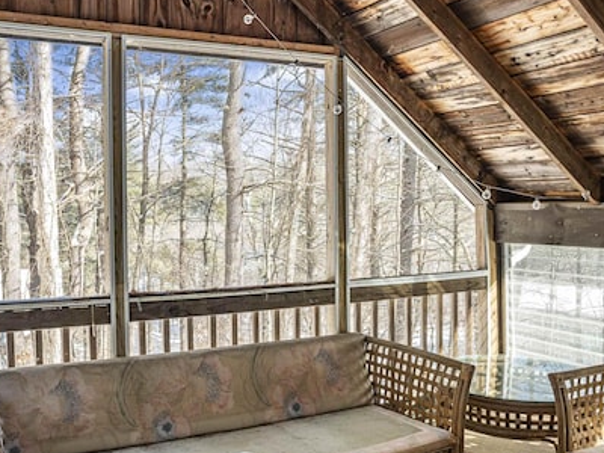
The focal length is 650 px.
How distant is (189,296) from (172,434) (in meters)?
0.88

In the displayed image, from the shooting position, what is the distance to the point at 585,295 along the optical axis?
452 centimetres

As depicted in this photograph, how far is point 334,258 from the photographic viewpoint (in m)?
4.25

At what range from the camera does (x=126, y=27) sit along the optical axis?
138 inches

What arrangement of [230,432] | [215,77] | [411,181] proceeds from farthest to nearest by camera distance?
[411,181] → [215,77] → [230,432]

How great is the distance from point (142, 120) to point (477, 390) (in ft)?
8.00

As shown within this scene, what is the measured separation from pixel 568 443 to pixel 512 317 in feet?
6.43

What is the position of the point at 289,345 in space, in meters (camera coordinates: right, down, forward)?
(-0.07, 0.66, 3.60)

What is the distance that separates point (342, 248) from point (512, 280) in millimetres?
1521

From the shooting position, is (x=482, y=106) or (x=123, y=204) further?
(x=482, y=106)

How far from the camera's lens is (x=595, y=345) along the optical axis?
445cm

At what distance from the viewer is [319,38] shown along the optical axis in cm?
421

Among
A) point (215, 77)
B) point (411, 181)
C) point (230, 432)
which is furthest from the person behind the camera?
point (411, 181)

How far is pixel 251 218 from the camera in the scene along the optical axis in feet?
13.4

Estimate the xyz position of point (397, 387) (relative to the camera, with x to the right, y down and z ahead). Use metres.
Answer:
(0.52, 0.88, 3.62)

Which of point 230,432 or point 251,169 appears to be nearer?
point 230,432

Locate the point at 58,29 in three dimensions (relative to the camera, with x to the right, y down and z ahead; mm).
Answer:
(-1283, -1037, 3346)

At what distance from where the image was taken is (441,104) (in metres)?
4.42

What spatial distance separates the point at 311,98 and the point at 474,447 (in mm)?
2368

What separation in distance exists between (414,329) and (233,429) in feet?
6.36

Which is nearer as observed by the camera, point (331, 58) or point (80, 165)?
point (80, 165)

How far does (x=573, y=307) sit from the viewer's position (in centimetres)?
460

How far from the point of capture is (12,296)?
3.37m
